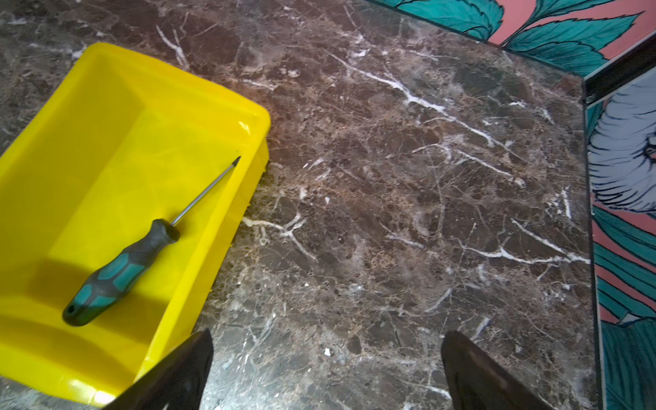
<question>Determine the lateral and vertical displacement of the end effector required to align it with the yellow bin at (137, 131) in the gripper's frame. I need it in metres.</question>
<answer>The offset is 0.214 m left and 0.045 m up.</answer>
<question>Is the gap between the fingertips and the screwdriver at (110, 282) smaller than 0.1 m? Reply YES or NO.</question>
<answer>NO</answer>
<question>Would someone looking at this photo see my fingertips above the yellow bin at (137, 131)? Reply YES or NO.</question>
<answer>NO.</answer>
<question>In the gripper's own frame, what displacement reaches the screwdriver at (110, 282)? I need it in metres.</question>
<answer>The TCP reaches the screwdriver at (110, 282) after a tool-frame translation of 0.189 m left, 0.056 m down and 0.088 m forward.</answer>
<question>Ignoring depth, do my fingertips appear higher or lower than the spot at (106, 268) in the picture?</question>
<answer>In the picture, the fingertips appear lower than the spot at (106, 268).</answer>
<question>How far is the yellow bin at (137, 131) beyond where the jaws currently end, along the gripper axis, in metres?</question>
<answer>0.204 m forward.</answer>
